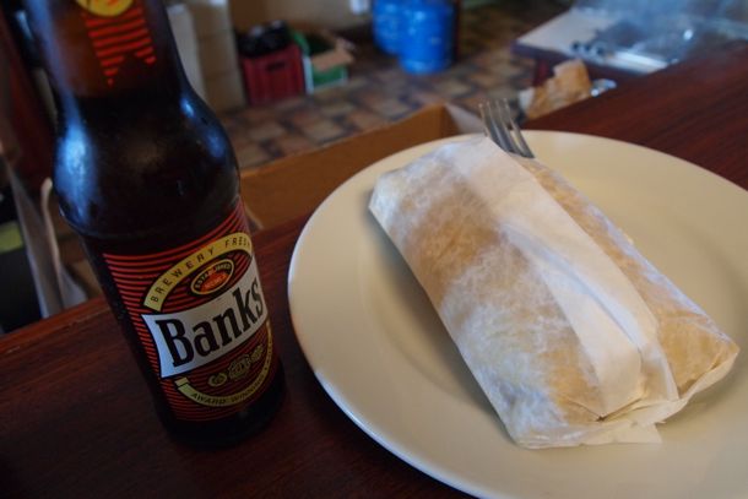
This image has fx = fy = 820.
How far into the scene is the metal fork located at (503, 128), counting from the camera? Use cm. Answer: 53.2
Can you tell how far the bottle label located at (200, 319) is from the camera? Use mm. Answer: 349
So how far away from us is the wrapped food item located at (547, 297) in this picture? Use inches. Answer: 15.3
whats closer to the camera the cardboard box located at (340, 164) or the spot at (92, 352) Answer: spot at (92, 352)
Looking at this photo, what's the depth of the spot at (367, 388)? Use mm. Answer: 388
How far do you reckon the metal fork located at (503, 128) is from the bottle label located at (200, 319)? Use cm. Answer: 26.5
